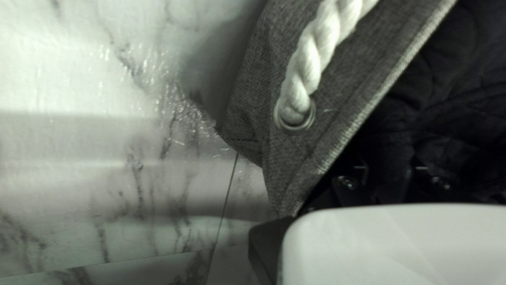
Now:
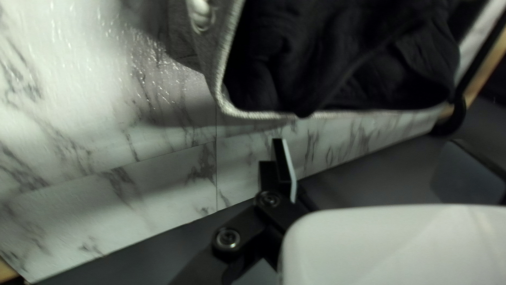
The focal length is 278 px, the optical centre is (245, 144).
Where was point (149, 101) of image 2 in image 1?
[140, 195]
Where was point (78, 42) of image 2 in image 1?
[65, 117]
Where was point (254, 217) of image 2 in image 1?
on the gripper
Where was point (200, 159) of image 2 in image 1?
[188, 268]
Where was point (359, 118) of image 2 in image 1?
hidden
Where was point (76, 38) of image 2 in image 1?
[63, 112]
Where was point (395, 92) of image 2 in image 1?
hidden
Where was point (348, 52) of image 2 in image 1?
hidden
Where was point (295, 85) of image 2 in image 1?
hidden
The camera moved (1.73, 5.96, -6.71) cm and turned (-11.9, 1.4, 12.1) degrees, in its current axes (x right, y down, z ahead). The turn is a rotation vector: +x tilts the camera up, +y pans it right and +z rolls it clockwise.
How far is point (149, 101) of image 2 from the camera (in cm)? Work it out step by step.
Match in image 1: (140, 195)
Lens distortion: small
With the camera's turn undone = (140, 195) rotated by (11.9, -1.4, -12.1) degrees = (142, 158)
Parallax in y = 158 - 101 = 57 px
Pixels from centre = 158 - 144 = 14 px
Depth = (focal length × move down - pixels from centre × move ahead) / parallax = (278 × 5.96 - 14 × (-6.71)) / 57 = (1656.88 - (-93.94)) / 57 = 1750.82 / 57 = 30.7 cm
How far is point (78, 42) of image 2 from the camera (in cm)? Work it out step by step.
Match in image 1: (65, 117)
Lens distortion: small
With the camera's turn undone = (65, 117) rotated by (11.9, -1.4, -12.1) degrees = (42, 98)
Parallax in y = 98 - 42 = 56 px
Pixels from centre = 98 - 144 = -46 px
Depth = (focal length × move down - pixels from centre × move ahead) / parallax = (278 × 5.96 - (-46) × (-6.71)) / 56 = (1656.88 - 308.66) / 56 = 1348.22 / 56 = 24.1 cm
